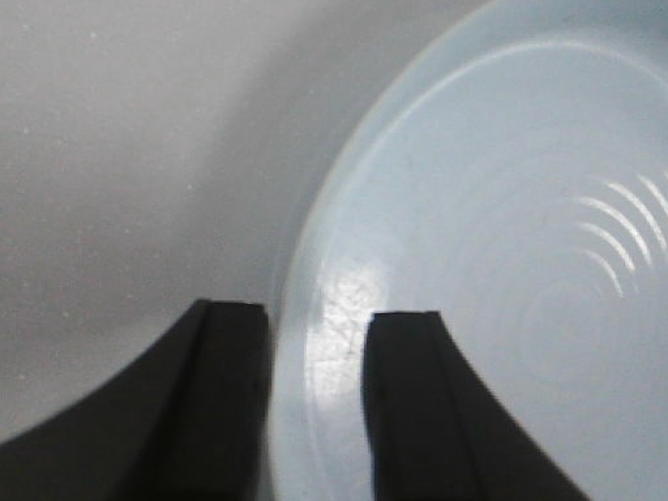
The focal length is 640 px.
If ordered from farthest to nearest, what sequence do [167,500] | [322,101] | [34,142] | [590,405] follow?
1. [590,405]
2. [322,101]
3. [34,142]
4. [167,500]

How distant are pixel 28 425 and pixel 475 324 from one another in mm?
105

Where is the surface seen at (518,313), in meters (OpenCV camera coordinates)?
(0.049, 0.017, 0.172)

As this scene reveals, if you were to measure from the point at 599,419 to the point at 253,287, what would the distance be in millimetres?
112

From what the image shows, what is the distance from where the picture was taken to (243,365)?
3.74 inches

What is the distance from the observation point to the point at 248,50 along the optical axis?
135 mm

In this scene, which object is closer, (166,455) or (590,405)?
(166,455)

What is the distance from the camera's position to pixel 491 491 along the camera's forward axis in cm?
7.2

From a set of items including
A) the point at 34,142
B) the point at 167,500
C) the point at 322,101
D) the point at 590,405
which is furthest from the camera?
the point at 590,405

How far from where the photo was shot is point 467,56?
152 mm

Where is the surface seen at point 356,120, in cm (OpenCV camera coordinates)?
(0.5, -3.0, 14.6)

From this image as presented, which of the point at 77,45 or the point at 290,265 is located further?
the point at 290,265

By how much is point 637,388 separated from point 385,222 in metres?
0.10

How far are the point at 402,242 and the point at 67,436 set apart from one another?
96 mm

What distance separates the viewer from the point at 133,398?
82 mm

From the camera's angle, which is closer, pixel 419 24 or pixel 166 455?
pixel 166 455

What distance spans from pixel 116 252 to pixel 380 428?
7.1 centimetres

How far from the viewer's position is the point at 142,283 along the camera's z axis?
0.439 feet

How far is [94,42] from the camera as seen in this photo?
0.12 meters

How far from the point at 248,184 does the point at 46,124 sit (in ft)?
0.14

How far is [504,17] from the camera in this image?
0.15 meters

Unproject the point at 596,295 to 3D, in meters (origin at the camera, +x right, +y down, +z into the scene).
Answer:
(0.074, 0.012, 0.182)

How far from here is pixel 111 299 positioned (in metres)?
0.13
